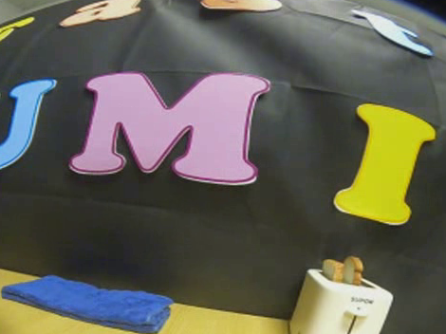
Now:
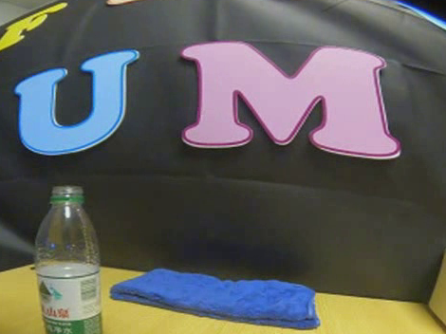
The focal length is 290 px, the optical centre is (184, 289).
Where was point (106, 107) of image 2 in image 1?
[19, 133]
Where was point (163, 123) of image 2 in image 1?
[60, 150]
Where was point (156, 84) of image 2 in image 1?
[61, 113]
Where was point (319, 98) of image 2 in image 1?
[188, 127]
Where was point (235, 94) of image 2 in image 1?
[118, 125]
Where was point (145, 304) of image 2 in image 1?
[25, 304]
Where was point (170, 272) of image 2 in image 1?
[53, 279]
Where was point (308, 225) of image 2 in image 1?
[166, 243]
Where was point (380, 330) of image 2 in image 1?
out of view
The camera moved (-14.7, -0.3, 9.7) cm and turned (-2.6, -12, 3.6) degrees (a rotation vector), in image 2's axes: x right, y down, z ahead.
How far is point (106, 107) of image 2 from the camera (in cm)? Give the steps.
Same point in image 1: (19, 133)
Lens distortion: too large to triangulate
Depth by eye ≈ 44.1 cm
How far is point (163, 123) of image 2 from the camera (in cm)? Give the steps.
Same point in image 1: (60, 150)
Lens distortion: too large to triangulate
Depth by eye ≈ 44.1 cm
